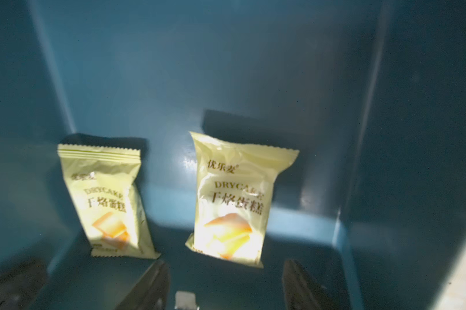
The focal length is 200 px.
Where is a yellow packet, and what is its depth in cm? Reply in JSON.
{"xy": [238, 170], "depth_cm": 10.5}
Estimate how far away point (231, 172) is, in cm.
10.6
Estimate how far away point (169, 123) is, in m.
0.120
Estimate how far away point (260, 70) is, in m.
0.103
